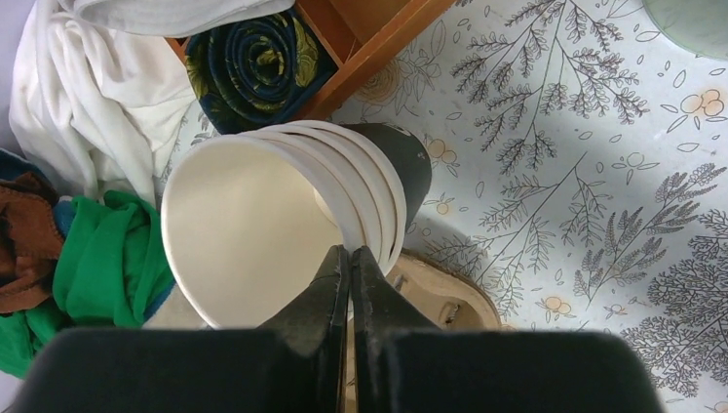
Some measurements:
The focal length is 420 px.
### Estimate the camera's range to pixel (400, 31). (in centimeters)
Roughly 22.2 cm

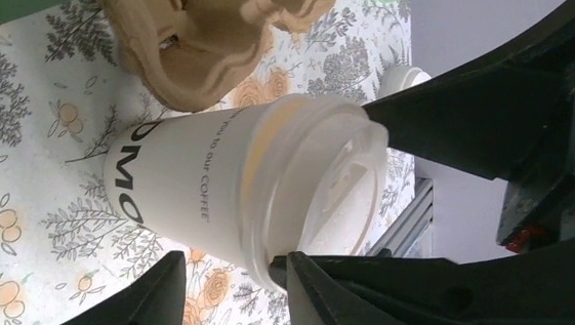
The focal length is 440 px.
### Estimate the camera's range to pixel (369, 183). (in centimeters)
Roughly 20.7 cm

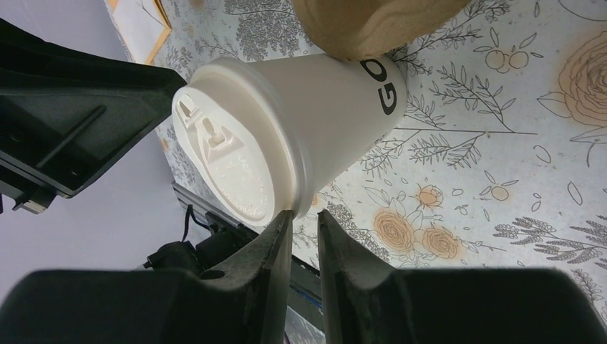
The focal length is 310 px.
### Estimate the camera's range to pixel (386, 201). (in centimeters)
Roughly 25.6 cm

